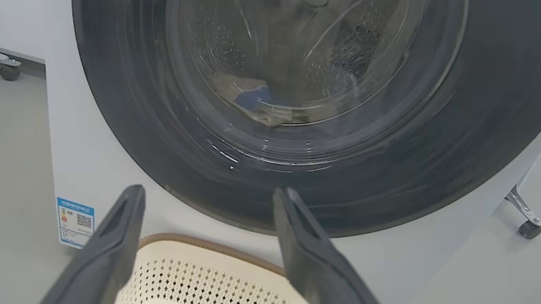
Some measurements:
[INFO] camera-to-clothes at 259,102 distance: 42.8 cm
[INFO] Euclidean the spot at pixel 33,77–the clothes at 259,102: 103.7 cm
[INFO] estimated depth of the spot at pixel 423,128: 38.9 cm
